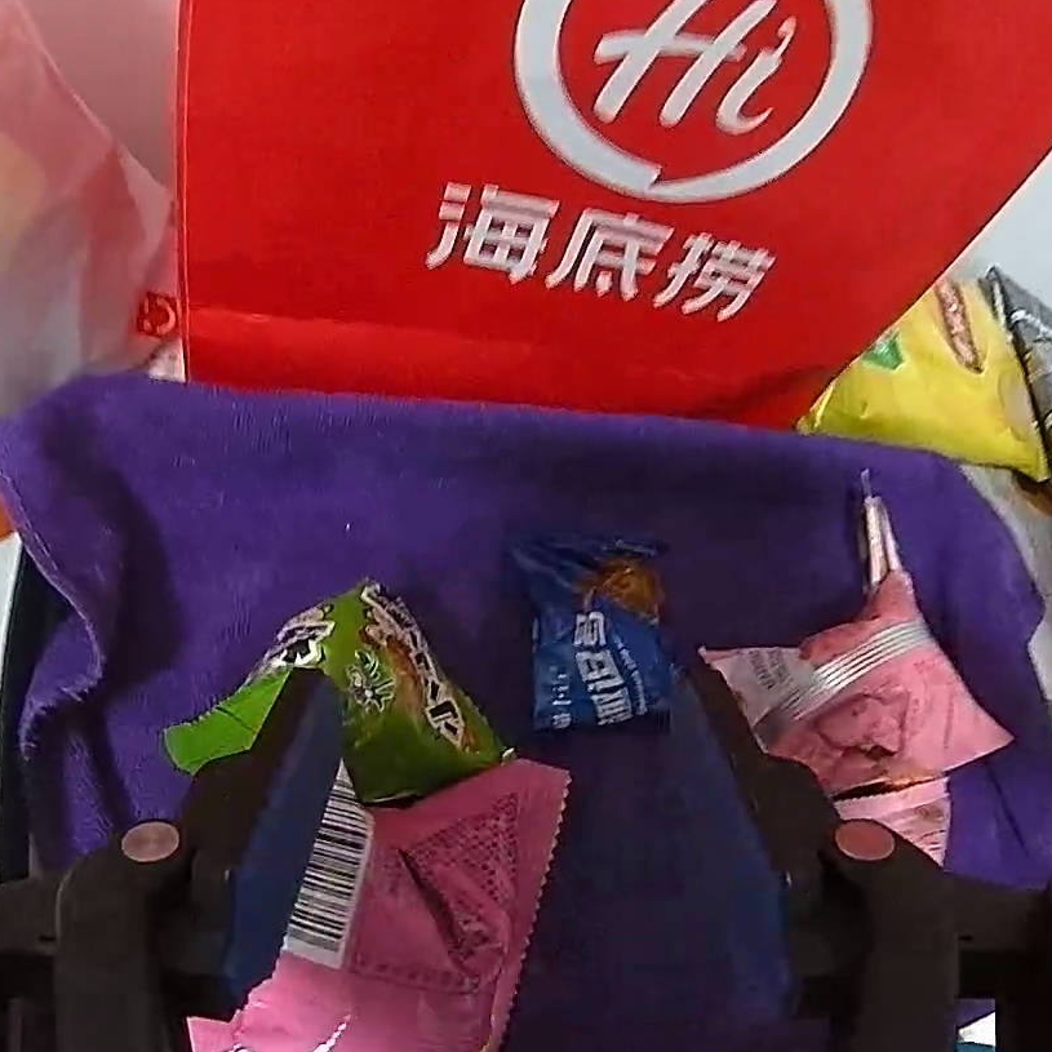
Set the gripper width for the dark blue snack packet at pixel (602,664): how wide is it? 3.8 centimetres
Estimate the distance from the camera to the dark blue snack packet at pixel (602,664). 21.8 centimetres
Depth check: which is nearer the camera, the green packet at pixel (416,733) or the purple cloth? the green packet
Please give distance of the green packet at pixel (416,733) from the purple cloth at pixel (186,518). 9.7 centimetres
